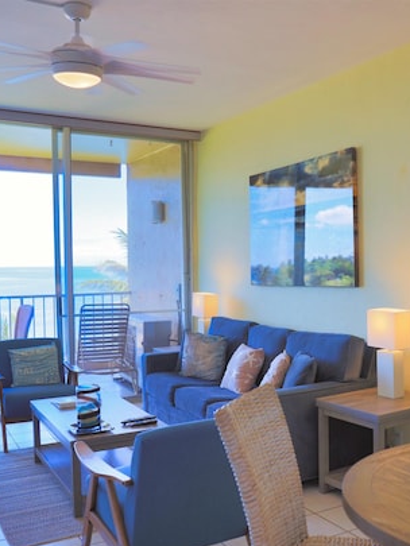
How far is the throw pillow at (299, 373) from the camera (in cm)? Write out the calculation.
Opposite edges: (299, 353), (299, 386)
Actual span: about 21.4 cm
Span in the image = 386 - 353 = 33 px
Focal length: about 600 px
Distance from the camera = focal length * actual span / span in the image = 600 * 21.4 / 33 = 389.1 cm
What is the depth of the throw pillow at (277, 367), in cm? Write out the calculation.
Opposite edges: (284, 350), (267, 384)
Actual span: about 25.7 cm
Span in the image = sqrt((284 - 267)^2 + (384 - 350)^2) = 38 px
Distance from the camera = focal length * actual span / span in the image = 600 * 25.7 / 38 = 405.8 cm
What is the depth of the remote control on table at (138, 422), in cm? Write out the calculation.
Opposite edges: (121, 425), (156, 418)
Actual span: about 20.9 cm
Span in the image = sqrt((156 - 121)^2 + (425 - 418)^2) = 36 px
Distance from the camera = focal length * actual span / span in the image = 600 * 20.9 / 36 = 348.3 cm
